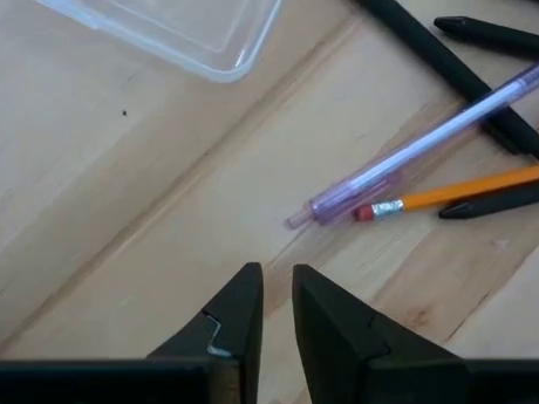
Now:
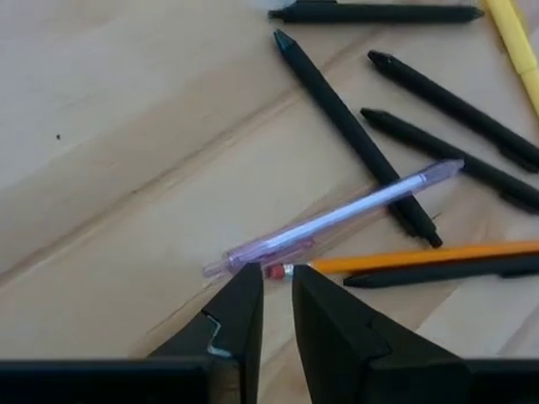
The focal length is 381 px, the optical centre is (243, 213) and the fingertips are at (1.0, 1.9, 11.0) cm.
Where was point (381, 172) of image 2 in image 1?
[468, 87]
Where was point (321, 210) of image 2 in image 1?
[404, 140]
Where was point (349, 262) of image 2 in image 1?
[444, 192]
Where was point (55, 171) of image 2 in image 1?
[127, 146]
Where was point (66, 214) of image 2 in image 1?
[145, 187]
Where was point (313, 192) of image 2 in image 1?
[393, 122]
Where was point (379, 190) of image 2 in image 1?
[467, 107]
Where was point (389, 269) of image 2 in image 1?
[491, 194]
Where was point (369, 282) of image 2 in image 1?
[469, 212]
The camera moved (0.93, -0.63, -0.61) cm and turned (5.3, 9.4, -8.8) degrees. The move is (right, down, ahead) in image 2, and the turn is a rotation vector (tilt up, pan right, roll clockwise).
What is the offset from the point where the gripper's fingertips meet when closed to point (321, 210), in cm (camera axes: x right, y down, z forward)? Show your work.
Same point in image 1: (404, 140)
Lens distortion: small
Corrected for the turn = (404, 140) rotated by (-5.3, -9.4, 8.8) degrees = (339, 198)
Shift in x = 339 - 321 = 18 px
Pixels from centre = 339 - 243 = 96 px
Depth = (focal length · move right - pixels from centre · move ahead) / shift = (381 · 0.93 - 96 · (-0.61)) / 18 = (354.33 - (-58.56)) / 18 = 412.89 / 18 = 22.9 cm
Right of the camera = (x - centre x) · depth / focal length = (321 - 243) · 22.9 / 381 = 4.7 cm
Down from the camera = (y - centre y) · depth / focal length = (210 - 213) · 22.9 / 381 = -0.2 cm
Offset = (right, down, depth) - fingertips = (4.7, -0.2, 22.9) - (1.0, 1.9, 11.0) = (3.7, -2.1, 11.9) cm
Is that point where the fingertips would close? no
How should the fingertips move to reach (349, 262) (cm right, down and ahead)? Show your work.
Same point in image 1: (444, 192)
Lens distortion: small
Corrected for the turn = (444, 192) rotated by (-5.3, -9.4, 8.8) degrees = (369, 252)
Shift in x = 369 - 349 = 20 px
Pixels from centre = 369 - 243 = 126 px
Depth = (focal length · move right - pixels from centre · move ahead) / shift = (381 · 0.93 - 126 · (-0.61)) / 20 = (354.33 - (-76.86)) / 20 = 431.19 / 20 = 21.6 cm
Right of the camera = (x - centre x) · depth / focal length = (349 - 243) · 21.6 / 381 = 6.0 cm
Down from the camera = (y - centre y) · depth / focal length = (262 - 213) · 21.6 / 381 = 2.8 cm
Offset = (right, down, depth) - fingertips = (6.0, 2.8, 21.6) - (1.0, 1.9, 11.0) = (5.0, 0.9, 10.6) cm
Is that point where the fingertips would close? no
